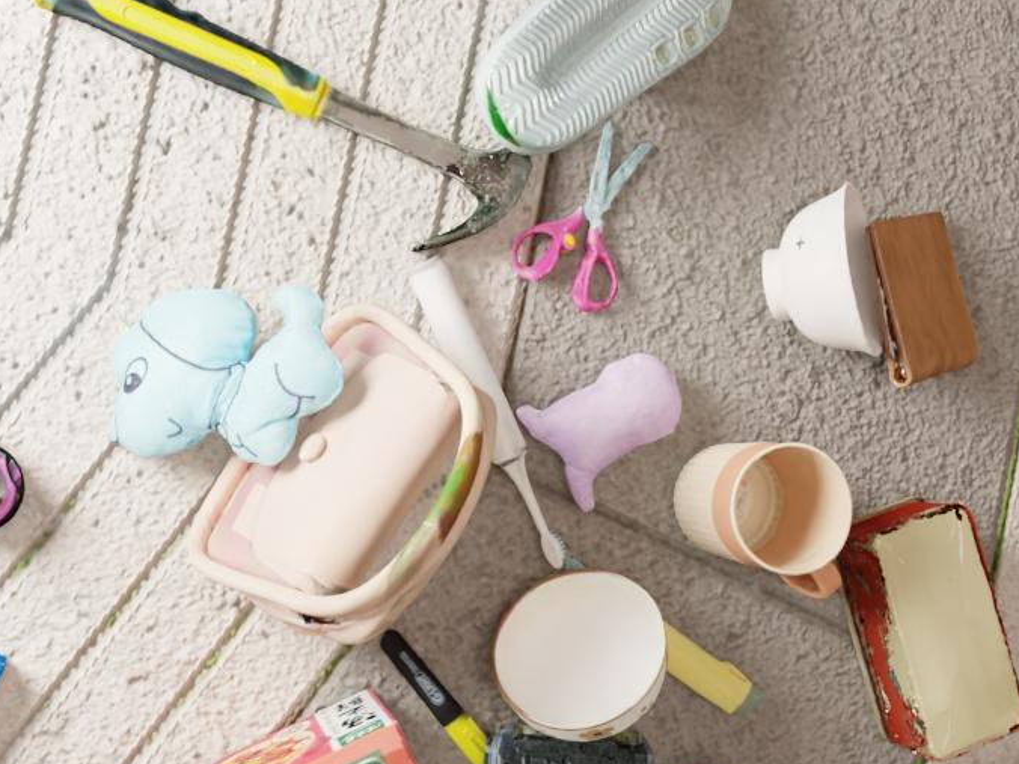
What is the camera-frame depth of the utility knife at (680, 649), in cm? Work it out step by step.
Edges: (563, 565), (757, 697)
Real size parallel to the image plane: about 16.0 cm
Size in the image = sqrt((757 - 563)^2 + (697 - 565)^2) = 235 px
Focal length: about 1380 px
Depth = focal length * real size / size in the image = 1380 * 16.0 / 235 = 94.0 cm
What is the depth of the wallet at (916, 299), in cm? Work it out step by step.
Edges: (912, 215), (935, 377)
Real size parallel to the image plane: about 11.4 cm
Size in the image = sqrt((935 - 912)^2 + (377 - 215)^2) = 164 px
Depth = focal length * real size / size in the image = 1380 * 11.4 / 164 = 95.9 cm
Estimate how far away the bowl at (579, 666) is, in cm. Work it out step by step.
Edges: (491, 655), (665, 655)
Real size parallel to the image plane: about 11.2 cm
Size in the image = 665 - 491 = 174 px
Depth = focal length * real size / size in the image = 1380 * 11.2 / 174 = 88.8 cm
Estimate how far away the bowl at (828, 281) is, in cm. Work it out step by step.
Edges: (848, 183), (874, 357)
Real size parallel to the image plane: about 12.0 cm
Size in the image = sqrt((874 - 848)^2 + (357 - 183)^2) = 176 px
Depth = focal length * real size / size in the image = 1380 * 12.0 / 176 = 94.1 cm
